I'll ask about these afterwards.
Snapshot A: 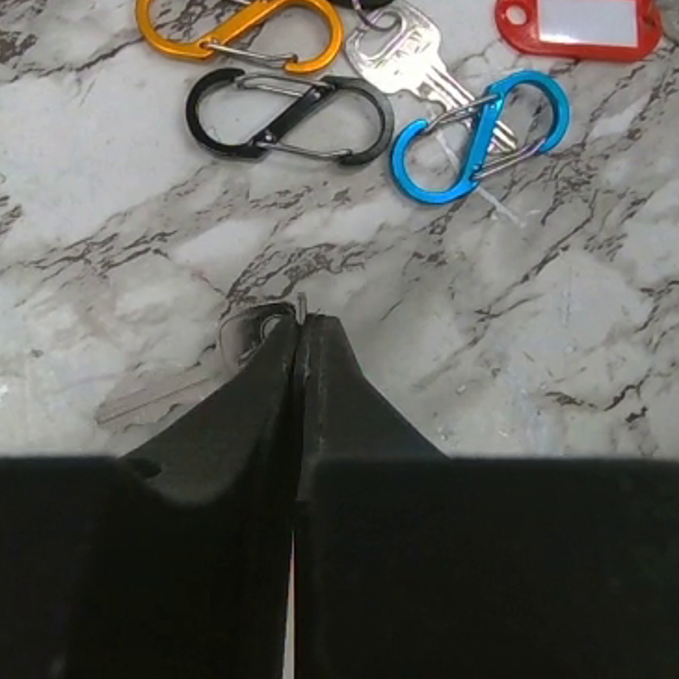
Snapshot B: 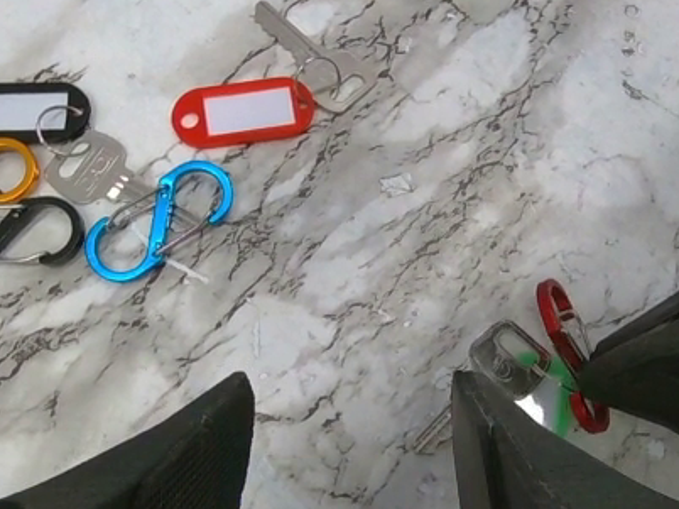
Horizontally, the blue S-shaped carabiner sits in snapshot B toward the left.
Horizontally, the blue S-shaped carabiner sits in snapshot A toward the right.
